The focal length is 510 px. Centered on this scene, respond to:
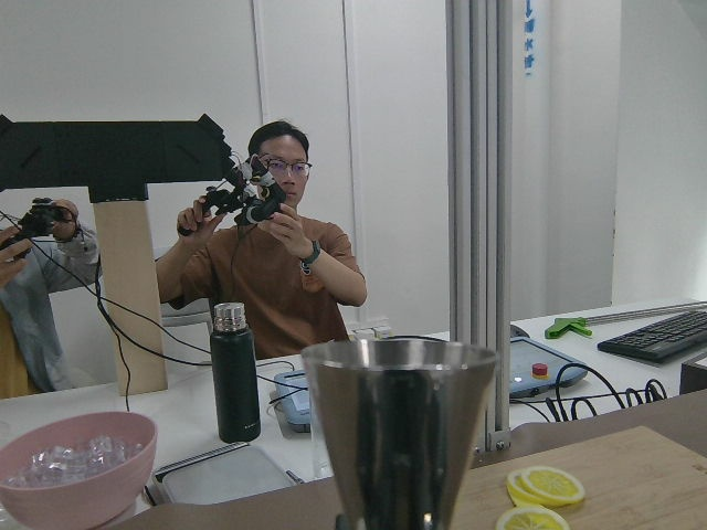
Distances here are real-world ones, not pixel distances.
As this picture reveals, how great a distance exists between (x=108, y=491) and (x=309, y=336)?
0.97 meters

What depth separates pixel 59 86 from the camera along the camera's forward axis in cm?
204.0

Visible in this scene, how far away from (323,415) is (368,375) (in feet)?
0.04

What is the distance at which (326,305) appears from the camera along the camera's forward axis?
5.211 ft

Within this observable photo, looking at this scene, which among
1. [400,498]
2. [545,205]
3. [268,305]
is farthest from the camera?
[545,205]

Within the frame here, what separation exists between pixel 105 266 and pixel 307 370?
1.03 meters

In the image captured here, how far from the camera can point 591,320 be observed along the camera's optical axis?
1471 millimetres

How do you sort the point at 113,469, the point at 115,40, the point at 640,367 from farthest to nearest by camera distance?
the point at 115,40 > the point at 640,367 > the point at 113,469

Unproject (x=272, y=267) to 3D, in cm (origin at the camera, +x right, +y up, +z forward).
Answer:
(-24.7, 0.1, 155.2)

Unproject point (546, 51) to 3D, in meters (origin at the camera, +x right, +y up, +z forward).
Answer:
(0.942, 1.064, 2.517)

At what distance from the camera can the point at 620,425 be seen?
0.67 m

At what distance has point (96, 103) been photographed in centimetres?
209.2

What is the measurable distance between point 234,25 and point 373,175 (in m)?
0.90

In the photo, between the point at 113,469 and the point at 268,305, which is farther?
the point at 268,305

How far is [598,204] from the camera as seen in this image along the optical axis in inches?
92.23

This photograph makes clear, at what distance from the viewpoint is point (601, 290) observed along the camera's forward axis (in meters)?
2.37

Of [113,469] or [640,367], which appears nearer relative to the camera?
[113,469]

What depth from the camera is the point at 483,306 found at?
567mm

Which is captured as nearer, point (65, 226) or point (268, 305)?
point (65, 226)

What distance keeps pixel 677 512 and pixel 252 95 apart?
2.20 m

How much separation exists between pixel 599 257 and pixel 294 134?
5.220 feet

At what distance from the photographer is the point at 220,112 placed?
7.385 feet

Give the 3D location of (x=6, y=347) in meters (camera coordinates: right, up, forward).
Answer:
(-0.796, -0.182, 1.170)
